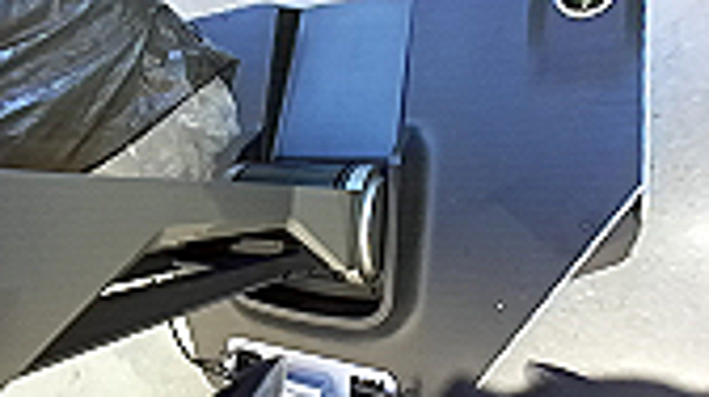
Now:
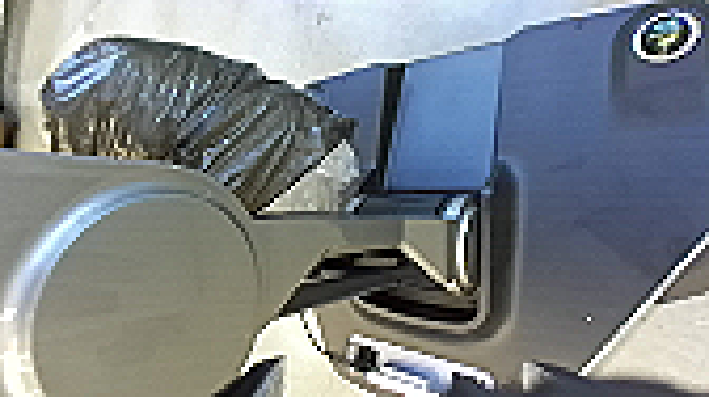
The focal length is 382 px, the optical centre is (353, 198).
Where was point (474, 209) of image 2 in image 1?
[380, 181]
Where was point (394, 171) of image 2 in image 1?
[285, 134]
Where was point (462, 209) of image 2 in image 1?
[365, 182]
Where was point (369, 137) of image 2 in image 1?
[255, 91]
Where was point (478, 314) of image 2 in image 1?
[381, 308]
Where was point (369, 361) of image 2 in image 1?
[249, 368]
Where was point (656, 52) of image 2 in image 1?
[576, 6]
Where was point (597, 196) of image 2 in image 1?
[512, 168]
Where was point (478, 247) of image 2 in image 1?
[384, 227]
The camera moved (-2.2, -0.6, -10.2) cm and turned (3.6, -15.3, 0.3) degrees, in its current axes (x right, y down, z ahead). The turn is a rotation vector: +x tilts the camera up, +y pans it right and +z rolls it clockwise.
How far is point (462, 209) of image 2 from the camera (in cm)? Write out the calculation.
Same point in image 1: (365, 182)
Lens distortion: small
Corrected for the turn = (365, 182) rotated by (-3.6, 15.3, -0.3) degrees = (470, 206)
Shift in x = 470 − 462 = 8 px, too small to triangulate
Depth ≈ 44.3 cm
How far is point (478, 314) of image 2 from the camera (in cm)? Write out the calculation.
Same point in image 1: (381, 308)
Lens distortion: small
Corrected for the turn = (381, 308) rotated by (-3.6, 15.3, -0.3) degrees = (491, 342)
Shift in y = 342 − 314 = 28 px
Pixels from centre = 342 − 198 = 144 px
Depth = (focal length × move down − pixels from centre × move ahead) / shift = (382 × (-0.6) − 144 × (-10.2)) / 28 = (-229.2 − (-1468.8)) / 28 = 1239.6 / 28 = 44.3 cm
